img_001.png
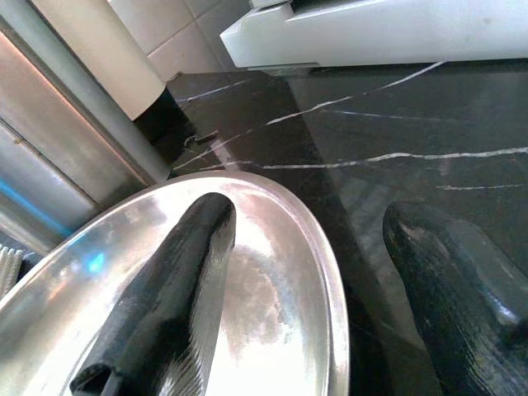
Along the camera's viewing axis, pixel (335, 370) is 8 cm out.
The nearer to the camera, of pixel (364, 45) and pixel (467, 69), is pixel (467, 69).
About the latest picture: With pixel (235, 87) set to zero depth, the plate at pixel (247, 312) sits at -22 cm.
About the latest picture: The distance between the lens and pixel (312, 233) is 11 cm.
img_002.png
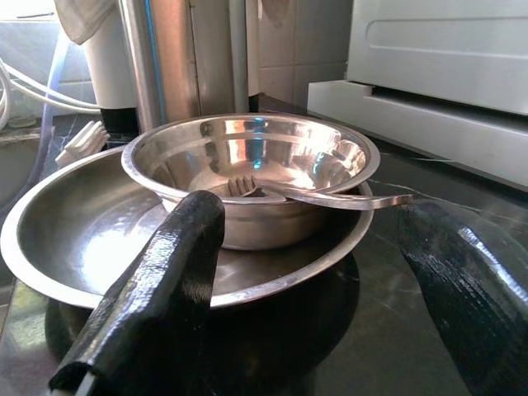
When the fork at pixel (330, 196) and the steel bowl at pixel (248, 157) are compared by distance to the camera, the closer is the fork.
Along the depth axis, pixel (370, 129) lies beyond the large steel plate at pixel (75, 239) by 28 cm.
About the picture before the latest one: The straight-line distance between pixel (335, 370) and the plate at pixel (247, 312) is 6 cm.
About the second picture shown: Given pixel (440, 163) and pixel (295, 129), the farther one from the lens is pixel (440, 163).
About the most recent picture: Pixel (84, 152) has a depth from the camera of 30 cm.
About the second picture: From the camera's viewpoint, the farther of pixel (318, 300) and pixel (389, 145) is pixel (389, 145).
